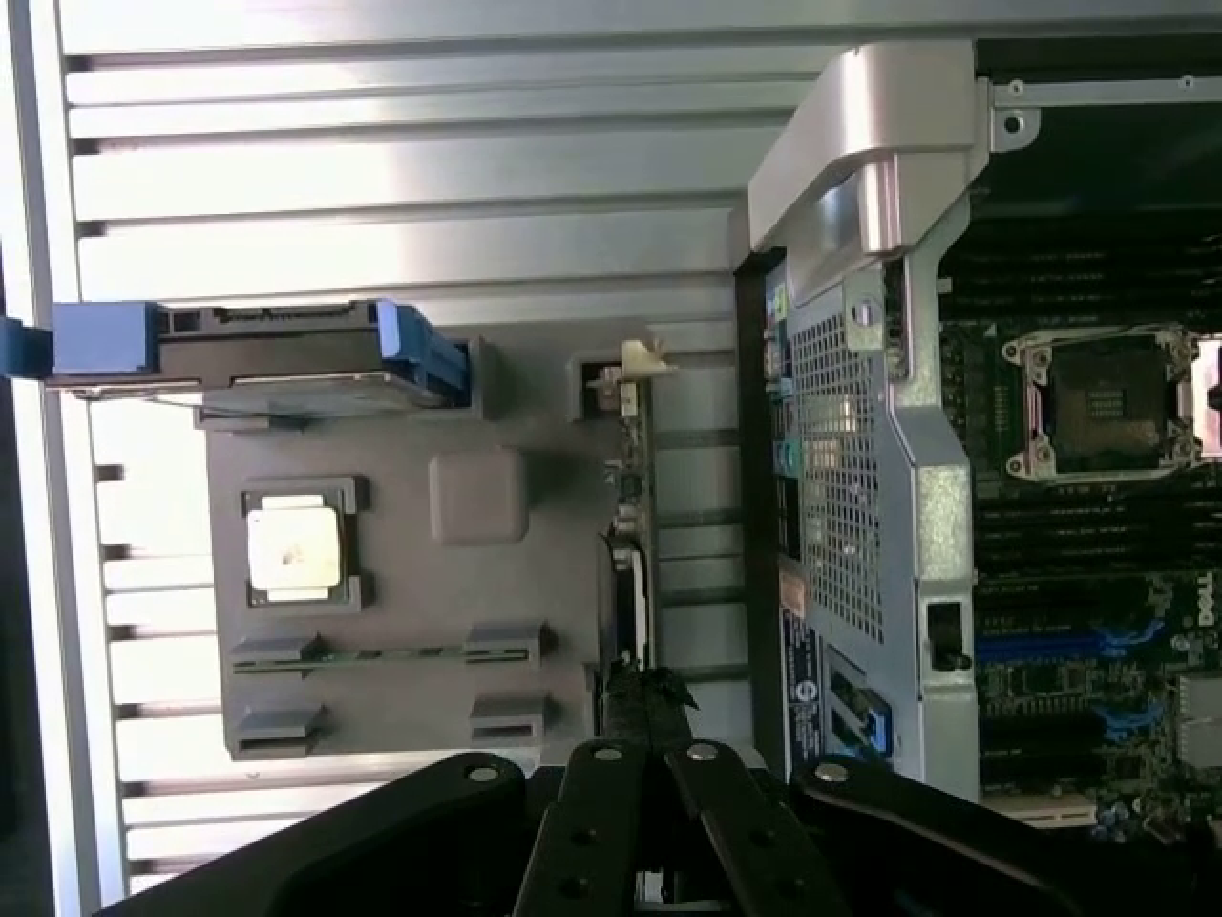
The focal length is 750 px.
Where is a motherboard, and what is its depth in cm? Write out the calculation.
Pixel: (1079, 323)
Edges: (1079, 218), (1079, 826)
Size in the image = 826 - 218 = 608 px
Real size ~ 29.3 cm
Depth = focal length * real size / size in the image = 750 * 29.3 / 608 = 36.1 cm
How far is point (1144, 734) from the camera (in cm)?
37.0
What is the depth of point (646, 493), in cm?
29.6
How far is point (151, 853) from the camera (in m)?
0.379
